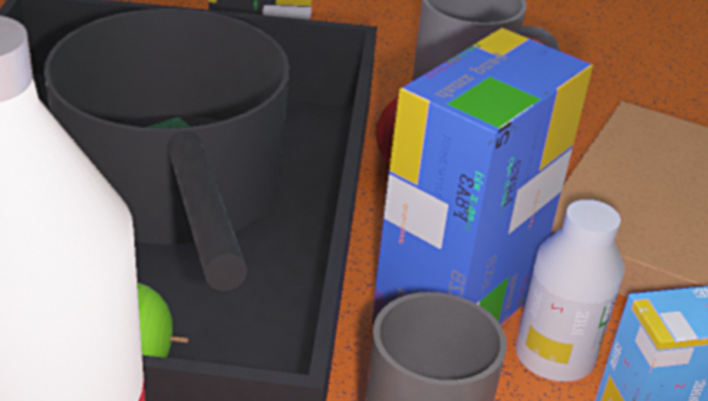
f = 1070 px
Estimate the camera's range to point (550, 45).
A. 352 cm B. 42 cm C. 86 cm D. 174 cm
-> C
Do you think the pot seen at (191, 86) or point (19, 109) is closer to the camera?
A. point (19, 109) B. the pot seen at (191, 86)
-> A
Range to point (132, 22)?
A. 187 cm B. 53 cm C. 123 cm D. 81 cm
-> D
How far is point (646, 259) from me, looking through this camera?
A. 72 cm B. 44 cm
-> A
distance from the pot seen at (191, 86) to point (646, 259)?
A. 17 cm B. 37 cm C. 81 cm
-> B
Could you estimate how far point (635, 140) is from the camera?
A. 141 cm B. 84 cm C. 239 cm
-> B
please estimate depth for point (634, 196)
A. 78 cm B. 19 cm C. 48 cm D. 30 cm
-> A
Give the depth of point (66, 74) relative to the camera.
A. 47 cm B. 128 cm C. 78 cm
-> C
